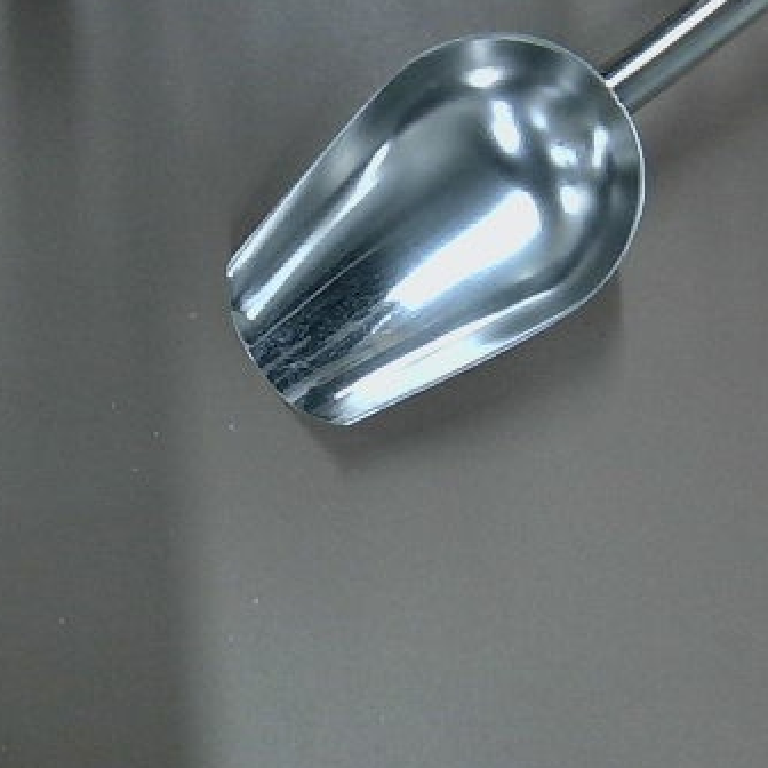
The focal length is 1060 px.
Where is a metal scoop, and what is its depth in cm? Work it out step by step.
Position in the image: (467, 209)
Endpoints: (463, 40), (639, 216)
Span in pixels = √((639 − 463)² + (216 − 40)²) = 249 px
Real span ≈ 8.1 cm
Distance = focal length × real span / span in pixels = 1060 × 8.1 / 249 = 34.5 cm
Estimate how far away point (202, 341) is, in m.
0.38
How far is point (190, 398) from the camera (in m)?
0.38
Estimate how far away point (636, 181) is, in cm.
33.5
